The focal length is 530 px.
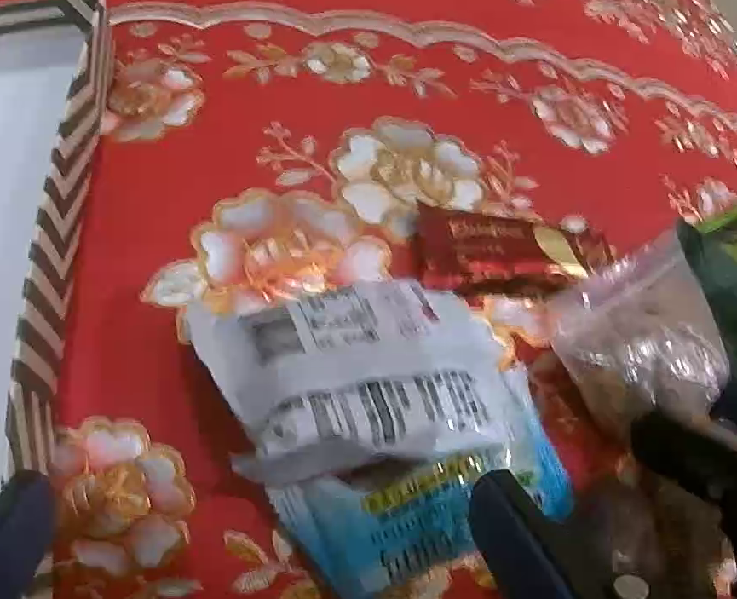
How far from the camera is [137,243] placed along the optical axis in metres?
0.155

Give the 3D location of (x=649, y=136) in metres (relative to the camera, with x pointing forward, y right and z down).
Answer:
(0.253, 0.161, -0.090)

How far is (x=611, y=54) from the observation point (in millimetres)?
280

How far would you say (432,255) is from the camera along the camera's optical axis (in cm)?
17.2

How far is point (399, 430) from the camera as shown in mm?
122

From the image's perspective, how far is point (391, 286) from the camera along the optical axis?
0.157 m

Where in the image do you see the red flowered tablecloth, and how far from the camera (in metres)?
(355, 82), 0.208 metres

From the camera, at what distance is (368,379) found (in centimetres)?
12.7

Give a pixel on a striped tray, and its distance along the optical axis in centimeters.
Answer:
(66,218), 12.9 centimeters

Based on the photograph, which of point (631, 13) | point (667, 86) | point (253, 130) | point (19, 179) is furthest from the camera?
point (631, 13)

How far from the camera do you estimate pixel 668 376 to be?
0.149m

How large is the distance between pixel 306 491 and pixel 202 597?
4.3 centimetres

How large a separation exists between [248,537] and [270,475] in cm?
2.8

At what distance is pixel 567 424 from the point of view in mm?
170

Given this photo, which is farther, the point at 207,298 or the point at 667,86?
the point at 667,86

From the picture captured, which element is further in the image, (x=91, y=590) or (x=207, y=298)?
(x=207, y=298)

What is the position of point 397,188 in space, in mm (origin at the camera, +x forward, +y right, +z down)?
(189, 11, -40)

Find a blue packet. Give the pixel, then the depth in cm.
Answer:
(406, 516), 12.0 cm

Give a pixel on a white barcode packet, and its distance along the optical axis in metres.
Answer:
[355,371], 0.127 metres

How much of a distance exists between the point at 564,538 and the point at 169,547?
10.1 centimetres
